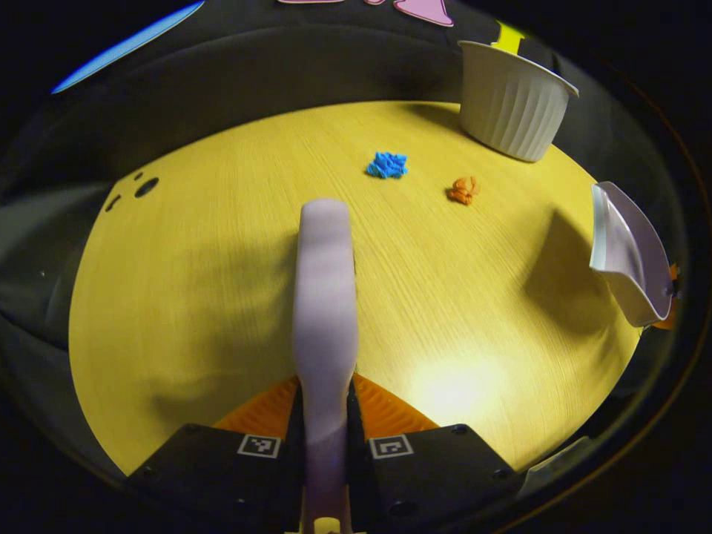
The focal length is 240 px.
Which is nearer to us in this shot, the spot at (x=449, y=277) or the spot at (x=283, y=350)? The spot at (x=283, y=350) sits closer.
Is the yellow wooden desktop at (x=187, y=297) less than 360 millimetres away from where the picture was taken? Yes.
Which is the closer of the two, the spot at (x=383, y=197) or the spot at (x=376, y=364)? It looks like the spot at (x=376, y=364) is nearer.
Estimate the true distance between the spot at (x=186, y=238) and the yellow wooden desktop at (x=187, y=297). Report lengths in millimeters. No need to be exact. They're about 78 millimetres apart.
